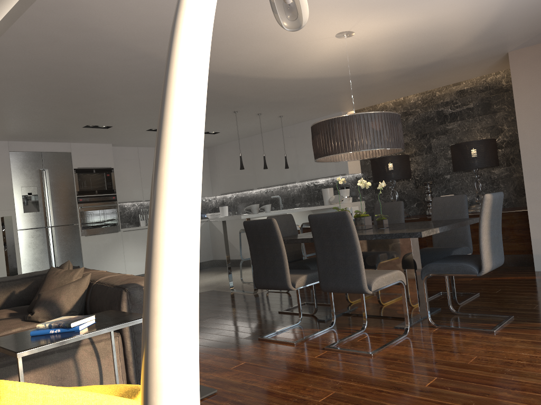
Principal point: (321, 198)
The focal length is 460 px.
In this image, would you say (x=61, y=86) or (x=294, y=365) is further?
(x=61, y=86)

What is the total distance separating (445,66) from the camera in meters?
5.56

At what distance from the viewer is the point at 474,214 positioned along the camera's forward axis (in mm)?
5896

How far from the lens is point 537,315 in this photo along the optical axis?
3.52m

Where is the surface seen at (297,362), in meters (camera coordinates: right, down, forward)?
(-0.16, 1.09, 3.09)

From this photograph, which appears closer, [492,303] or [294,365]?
[294,365]

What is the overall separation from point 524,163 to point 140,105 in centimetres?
462

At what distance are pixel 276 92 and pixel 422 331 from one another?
3625mm

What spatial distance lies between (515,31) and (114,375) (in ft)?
14.9

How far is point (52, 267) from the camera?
388cm

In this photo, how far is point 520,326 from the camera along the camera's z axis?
130 inches

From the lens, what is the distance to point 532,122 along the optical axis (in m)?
5.16

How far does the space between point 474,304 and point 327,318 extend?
130 cm

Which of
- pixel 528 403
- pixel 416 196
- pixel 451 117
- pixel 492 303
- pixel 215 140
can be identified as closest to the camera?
pixel 528 403

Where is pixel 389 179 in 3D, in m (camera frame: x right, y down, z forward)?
(1.00, -0.27, 6.81)

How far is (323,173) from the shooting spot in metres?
7.94

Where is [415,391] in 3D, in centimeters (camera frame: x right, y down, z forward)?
(49, 101, 242)

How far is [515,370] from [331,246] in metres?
1.33

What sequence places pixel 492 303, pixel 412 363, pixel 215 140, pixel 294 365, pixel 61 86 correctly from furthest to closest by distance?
1. pixel 215 140
2. pixel 61 86
3. pixel 492 303
4. pixel 294 365
5. pixel 412 363

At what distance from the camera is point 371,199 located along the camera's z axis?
7.76m

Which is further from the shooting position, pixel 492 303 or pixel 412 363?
pixel 492 303

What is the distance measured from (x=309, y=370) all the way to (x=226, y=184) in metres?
7.12

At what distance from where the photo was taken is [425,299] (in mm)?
3547
